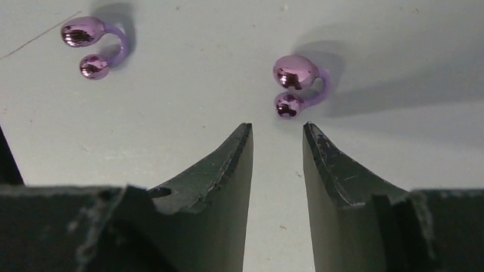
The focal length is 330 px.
Quick one: lateral offset from the jaws to the lavender earbud near (297, 72)? -> right by 0.3 in
I'd like the distance from the camera to the lavender earbud near (297, 72). -> approx. 5.5 in
